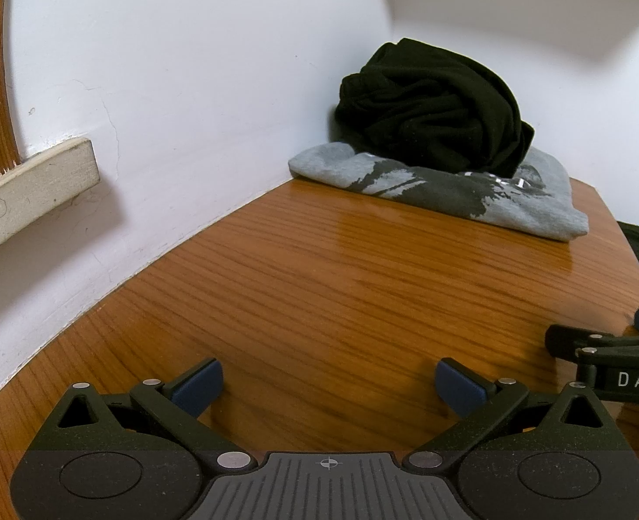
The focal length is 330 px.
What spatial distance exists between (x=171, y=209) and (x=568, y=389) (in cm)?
25.3

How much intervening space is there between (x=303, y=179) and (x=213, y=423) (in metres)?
0.275

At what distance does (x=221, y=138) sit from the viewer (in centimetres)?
24.9

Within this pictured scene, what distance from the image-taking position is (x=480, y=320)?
0.168m

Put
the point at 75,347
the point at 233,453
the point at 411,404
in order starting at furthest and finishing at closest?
the point at 75,347 → the point at 411,404 → the point at 233,453

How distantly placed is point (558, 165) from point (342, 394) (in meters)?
0.506

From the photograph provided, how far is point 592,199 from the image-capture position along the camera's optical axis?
1.145 ft

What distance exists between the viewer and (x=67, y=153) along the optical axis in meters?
0.117

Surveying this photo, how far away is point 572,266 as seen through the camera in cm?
20.9

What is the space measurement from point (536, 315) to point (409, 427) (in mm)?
113

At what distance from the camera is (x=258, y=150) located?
0.290 metres

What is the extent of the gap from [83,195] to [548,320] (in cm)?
29.6

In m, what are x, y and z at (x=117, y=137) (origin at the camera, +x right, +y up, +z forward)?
(-0.130, 0.081, 0.172)

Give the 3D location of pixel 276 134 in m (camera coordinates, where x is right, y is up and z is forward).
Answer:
(-0.043, 0.123, 0.305)

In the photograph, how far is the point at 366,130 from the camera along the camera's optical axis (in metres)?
0.374

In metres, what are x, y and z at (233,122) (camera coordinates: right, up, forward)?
(-0.073, 0.118, 0.255)

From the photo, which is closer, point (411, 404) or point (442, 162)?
point (411, 404)

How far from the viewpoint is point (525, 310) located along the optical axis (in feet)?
0.565

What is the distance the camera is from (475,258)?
22.0 centimetres

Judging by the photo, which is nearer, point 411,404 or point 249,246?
point 411,404

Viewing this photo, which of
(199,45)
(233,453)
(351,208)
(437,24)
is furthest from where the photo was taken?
(437,24)

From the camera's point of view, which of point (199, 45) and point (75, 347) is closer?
point (75, 347)

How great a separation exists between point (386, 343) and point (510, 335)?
0.073 metres
